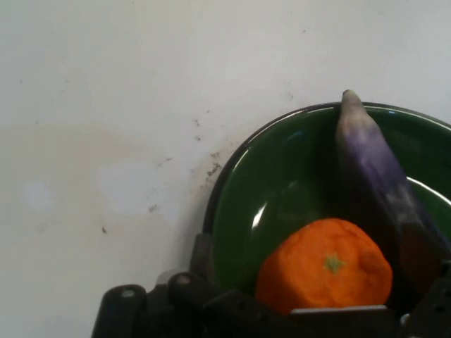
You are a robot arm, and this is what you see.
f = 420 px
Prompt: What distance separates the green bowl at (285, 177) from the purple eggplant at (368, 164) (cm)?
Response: 5.2 cm

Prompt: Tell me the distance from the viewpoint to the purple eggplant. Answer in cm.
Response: 24.8 cm

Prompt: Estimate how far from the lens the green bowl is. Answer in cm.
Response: 27.4 cm

